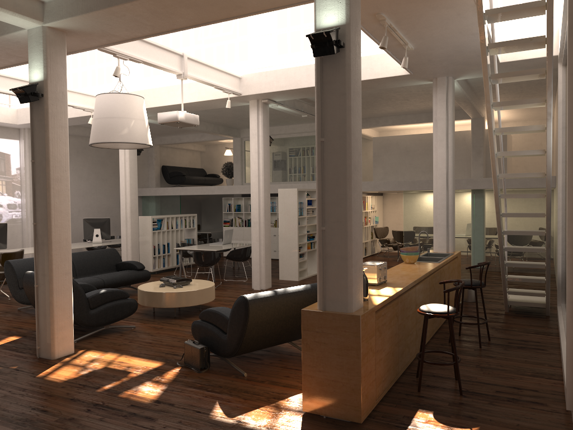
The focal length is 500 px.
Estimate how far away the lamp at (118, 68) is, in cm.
888.6
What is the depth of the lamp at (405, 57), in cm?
846.4
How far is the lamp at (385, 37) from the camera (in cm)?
735.6
